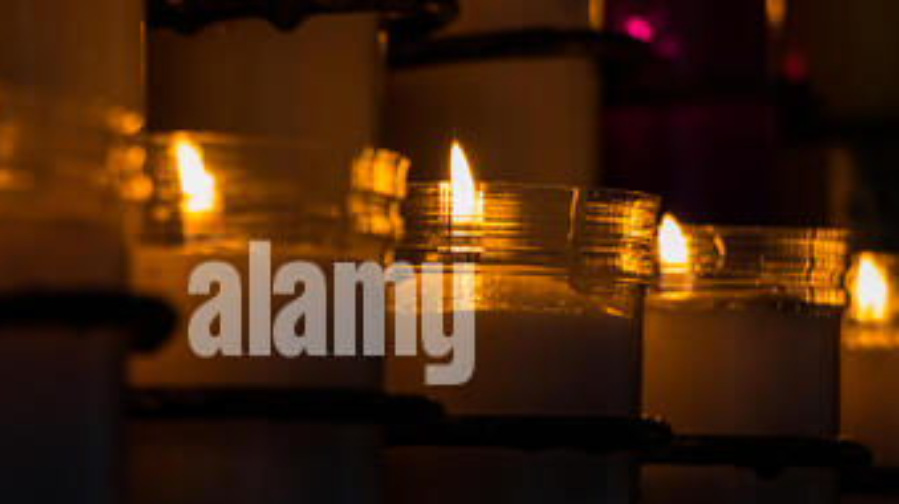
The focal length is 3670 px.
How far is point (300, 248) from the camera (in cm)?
83.3
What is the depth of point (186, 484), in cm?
82.7
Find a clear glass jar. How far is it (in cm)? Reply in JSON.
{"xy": [523, 370], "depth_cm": 90.4}
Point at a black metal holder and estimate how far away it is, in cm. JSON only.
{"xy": [1, 314], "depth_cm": 73.9}
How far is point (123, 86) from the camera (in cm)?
86.6
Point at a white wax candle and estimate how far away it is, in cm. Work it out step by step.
Pixel: (537, 356)
Opposite edges: (385, 367), (635, 351)
Span in pixels = sqrt((635 - 385)^2 + (367 - 351)^2) = 251 px
Real span: about 6.2 cm
Distance = focal length * real span / span in pixels = 3670 * 6.2 / 251 = 90.7 cm
